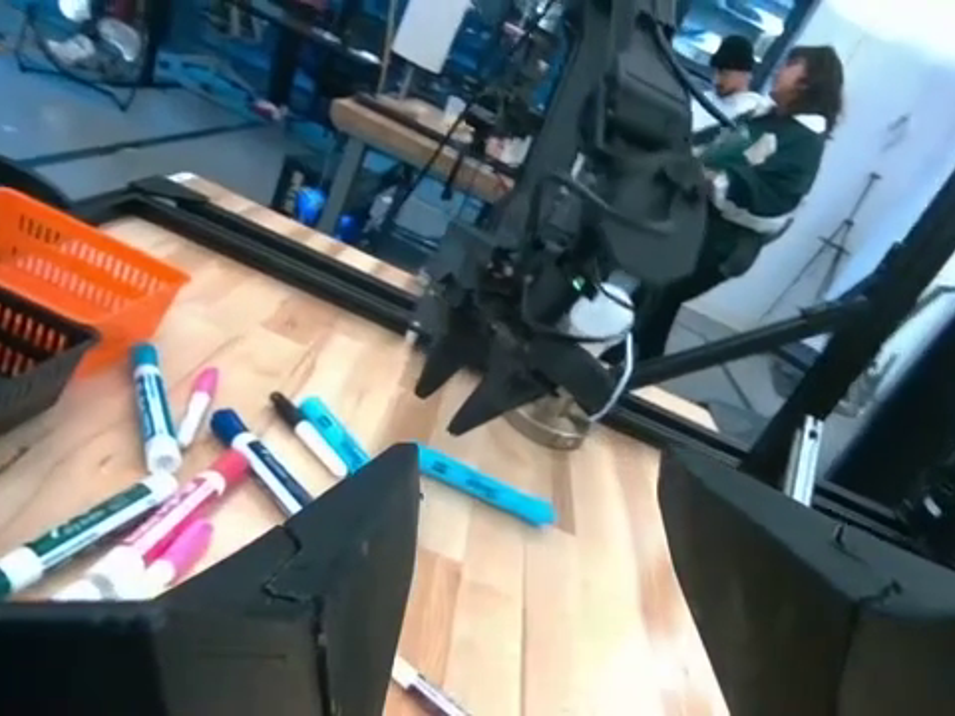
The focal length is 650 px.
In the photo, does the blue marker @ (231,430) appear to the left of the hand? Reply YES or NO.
YES.
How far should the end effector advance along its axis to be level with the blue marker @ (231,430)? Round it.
Approximately 28cm.
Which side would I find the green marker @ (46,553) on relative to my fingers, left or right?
Left!
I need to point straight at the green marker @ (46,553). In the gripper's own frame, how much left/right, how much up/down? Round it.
The gripper should go 21cm to the left and 12cm down.
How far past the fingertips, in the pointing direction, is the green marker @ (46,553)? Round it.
The green marker @ (46,553): 14cm.
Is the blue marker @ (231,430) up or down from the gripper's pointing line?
For pointing at the blue marker @ (231,430), the required vertical shift in the gripper's frame is down.
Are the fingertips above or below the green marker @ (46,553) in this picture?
In the picture, the fingertips are above the green marker @ (46,553).
